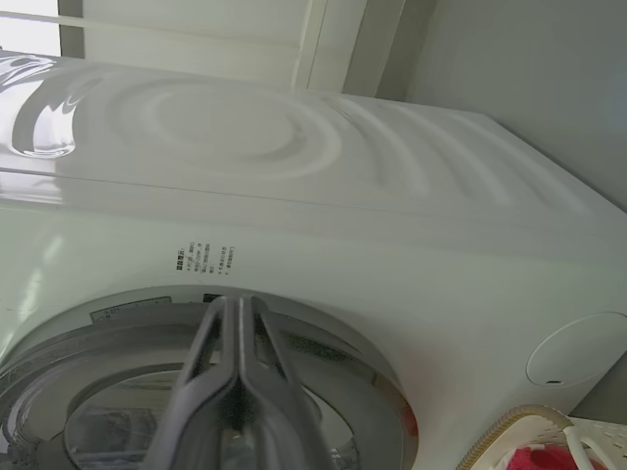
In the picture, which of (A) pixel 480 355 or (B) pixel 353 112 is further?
(B) pixel 353 112

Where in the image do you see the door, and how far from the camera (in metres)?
[372,422], 0.444 metres

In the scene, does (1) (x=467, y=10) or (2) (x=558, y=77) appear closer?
(2) (x=558, y=77)

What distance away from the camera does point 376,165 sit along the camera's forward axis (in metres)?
0.577

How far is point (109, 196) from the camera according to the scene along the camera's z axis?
1.235ft

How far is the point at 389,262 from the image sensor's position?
1.352ft

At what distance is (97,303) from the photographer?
380mm

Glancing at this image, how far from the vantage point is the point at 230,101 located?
2.184 ft

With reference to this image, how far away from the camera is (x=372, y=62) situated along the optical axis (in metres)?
1.293

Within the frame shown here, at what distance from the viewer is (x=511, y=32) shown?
0.894 m

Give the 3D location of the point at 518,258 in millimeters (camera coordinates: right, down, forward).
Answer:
(176, 22, 439)

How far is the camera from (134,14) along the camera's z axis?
3.857 feet

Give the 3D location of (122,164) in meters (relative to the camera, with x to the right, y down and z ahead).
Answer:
(-0.190, -0.072, 0.433)

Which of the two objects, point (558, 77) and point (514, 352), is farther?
point (558, 77)

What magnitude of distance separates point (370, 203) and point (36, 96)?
16.75 inches

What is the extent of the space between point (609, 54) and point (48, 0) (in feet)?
3.897

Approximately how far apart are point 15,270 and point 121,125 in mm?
225

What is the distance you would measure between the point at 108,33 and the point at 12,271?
1047 millimetres
